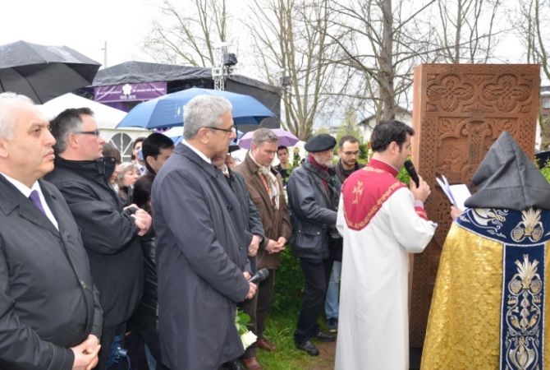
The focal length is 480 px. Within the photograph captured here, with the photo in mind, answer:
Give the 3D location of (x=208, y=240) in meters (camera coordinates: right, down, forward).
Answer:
(-0.35, 0.29, 2.47)

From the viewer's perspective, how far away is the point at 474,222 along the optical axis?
3.08m

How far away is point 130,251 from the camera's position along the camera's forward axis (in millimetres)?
2877

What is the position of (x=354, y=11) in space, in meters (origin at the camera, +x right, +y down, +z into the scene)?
(1.52, -3.32, 9.16)

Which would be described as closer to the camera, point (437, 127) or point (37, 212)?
point (37, 212)

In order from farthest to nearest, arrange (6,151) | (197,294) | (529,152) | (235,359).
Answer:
(529,152)
(235,359)
(197,294)
(6,151)

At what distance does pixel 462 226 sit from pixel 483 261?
0.26 meters

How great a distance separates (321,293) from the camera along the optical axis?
4.51 meters

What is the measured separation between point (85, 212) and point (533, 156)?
11.0 feet

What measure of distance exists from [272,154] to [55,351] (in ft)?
9.35

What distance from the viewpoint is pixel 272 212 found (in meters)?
4.47

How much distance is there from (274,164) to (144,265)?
7.49 meters

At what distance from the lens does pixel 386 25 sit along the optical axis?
9070mm

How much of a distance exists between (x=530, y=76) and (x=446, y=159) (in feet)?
2.91

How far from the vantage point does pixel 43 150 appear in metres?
2.01

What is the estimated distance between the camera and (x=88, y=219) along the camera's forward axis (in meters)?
2.59

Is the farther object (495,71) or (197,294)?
(495,71)

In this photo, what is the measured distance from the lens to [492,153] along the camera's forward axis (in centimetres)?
305

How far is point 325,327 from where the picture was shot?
5289 mm

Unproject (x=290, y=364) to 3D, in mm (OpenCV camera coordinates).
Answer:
(140, 1649, 4379)

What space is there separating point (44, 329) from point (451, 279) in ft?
8.17

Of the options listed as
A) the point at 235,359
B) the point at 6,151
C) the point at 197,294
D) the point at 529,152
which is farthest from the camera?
the point at 529,152

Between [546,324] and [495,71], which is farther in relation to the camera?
[495,71]
